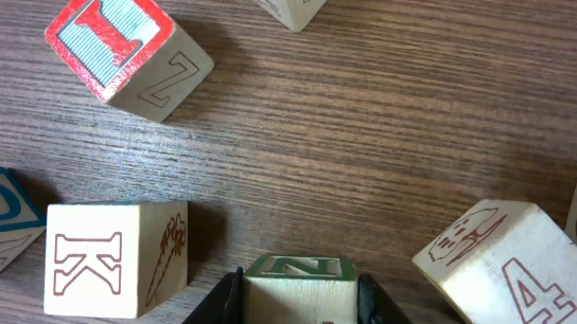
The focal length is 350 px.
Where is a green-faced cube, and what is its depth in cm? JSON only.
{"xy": [299, 286], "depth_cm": 8.3}
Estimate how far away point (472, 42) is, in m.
0.12
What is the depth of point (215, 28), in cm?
12.4
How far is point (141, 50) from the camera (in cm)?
9.4
